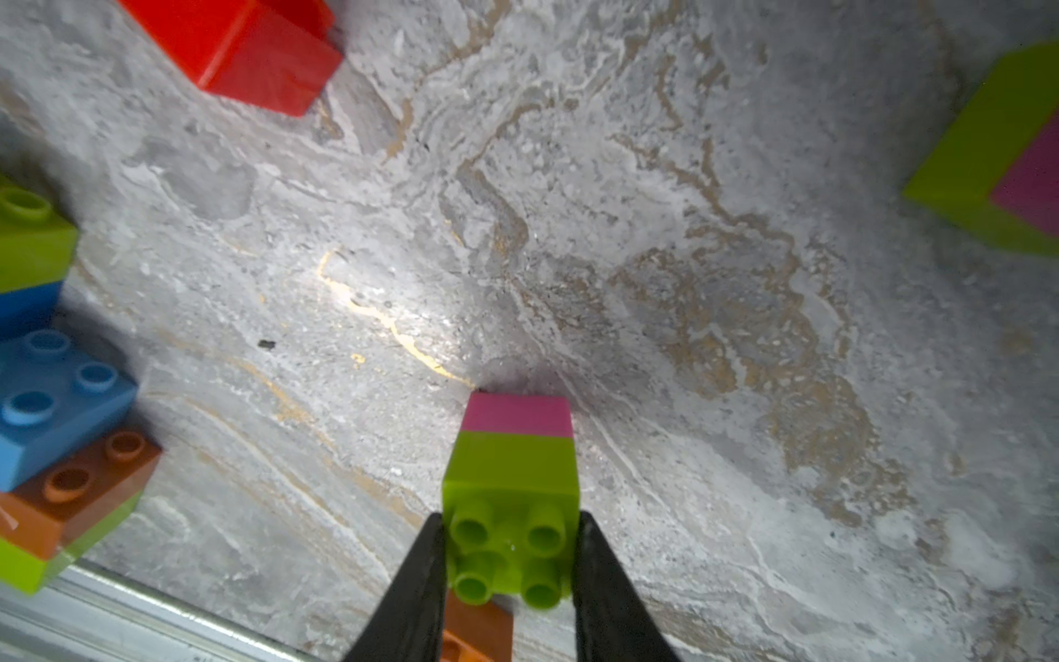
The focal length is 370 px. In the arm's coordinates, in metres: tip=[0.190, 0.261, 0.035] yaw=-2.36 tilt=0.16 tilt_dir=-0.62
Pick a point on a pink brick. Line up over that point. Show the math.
Pink brick: at (513, 415)
Spot straight below the gripper: (515, 535)
Gap right in the image ≈ -0.002 m
Gap up in the image ≈ 0.023 m
Image right, in the arm's axes = (cos(yaw), sin(yaw)) = (cos(-2.36), sin(-2.36)) = (-0.710, -0.704)
Image up, in the arm's axes = (-sin(yaw), cos(yaw)) = (0.704, -0.710)
Move = gap right × image right + gap up × image up = -0.002 × (-0.710, -0.704) + 0.023 × (0.704, -0.710) = (0.018, -0.015) m
Goal = tip + move = (0.190, 0.261) + (0.018, -0.015) = (0.208, 0.246) m
Length of the move = √(0.018² + (-0.015)²) = 0.023 m
Lined up before moving (within 0.02 m)? 0.023 ≥ 0.02, so no
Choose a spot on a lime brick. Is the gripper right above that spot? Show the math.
Lime brick: at (509, 486)
Spot straight below the gripper: (515, 535)
Gap right in the image ≈ -0.001 m
Gap up in the image ≈ 0.020 m
Image right, in the arm's axes = (cos(yaw), sin(yaw)) = (cos(-2.36), sin(-2.36)) = (-0.710, -0.704)
Image up, in the arm's axes = (-sin(yaw), cos(yaw)) = (0.704, -0.710)
Move = gap right × image right + gap up × image up = -0.001 × (-0.710, -0.704) + 0.020 × (0.704, -0.710) = (0.015, -0.013) m
Goal = tip + move = (0.190, 0.261) + (0.015, -0.013) = (0.205, 0.248) m
Length of the move = √(0.015² + (-0.013)²) = 0.01985 m
Lined up (within 0.02 m)? 0.01985 < 0.02, so yes
